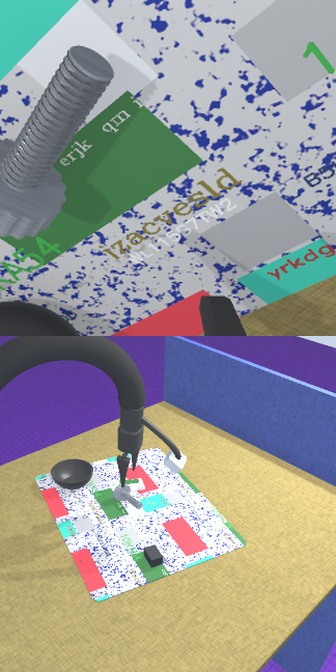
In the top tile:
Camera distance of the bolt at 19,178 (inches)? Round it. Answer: I'd say 8 in.
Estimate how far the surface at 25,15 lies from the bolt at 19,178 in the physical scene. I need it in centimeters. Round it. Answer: About 7 cm apart.
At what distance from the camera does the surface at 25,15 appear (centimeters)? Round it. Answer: I'd estimate 18 cm.
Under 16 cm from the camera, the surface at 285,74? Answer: no
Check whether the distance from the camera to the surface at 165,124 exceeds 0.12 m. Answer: yes
